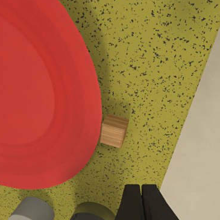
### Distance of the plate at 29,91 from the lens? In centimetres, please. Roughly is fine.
It's roughly 21 centimetres from the lens.

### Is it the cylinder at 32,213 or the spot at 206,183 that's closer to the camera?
I'd say the cylinder at 32,213.

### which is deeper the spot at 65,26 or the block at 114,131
The block at 114,131 is the more distant one.

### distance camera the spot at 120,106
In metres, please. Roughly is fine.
Roughly 0.19 metres.

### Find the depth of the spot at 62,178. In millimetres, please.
Somewhere near 230 millimetres.

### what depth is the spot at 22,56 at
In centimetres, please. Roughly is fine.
Close to 19 centimetres.

